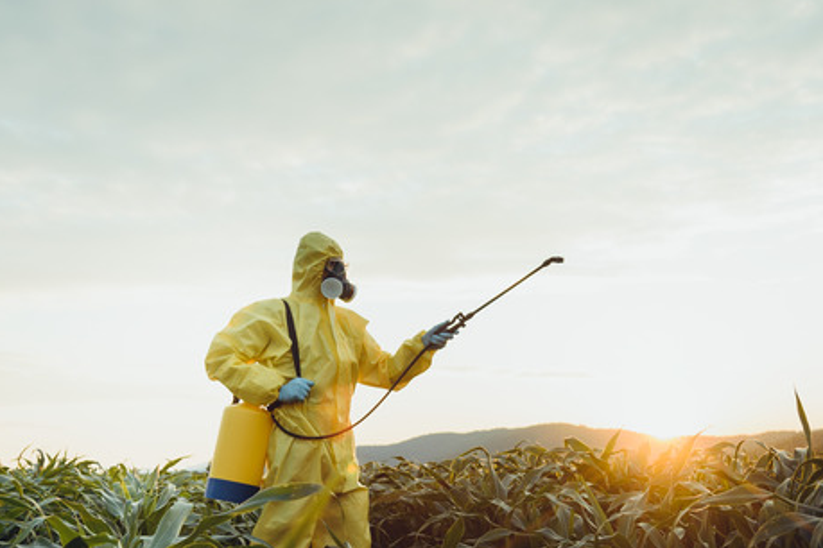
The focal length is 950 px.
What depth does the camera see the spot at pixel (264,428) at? Depth: 3.643 m.
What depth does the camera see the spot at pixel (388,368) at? Depth: 4.142 m.
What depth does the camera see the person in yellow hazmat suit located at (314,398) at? Depth: 3.775 m.
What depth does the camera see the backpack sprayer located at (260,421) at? Depth: 3.636 m.
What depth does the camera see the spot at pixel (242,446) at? Depth: 3.588 m.
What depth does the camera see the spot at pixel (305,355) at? Depth: 3.840 m.
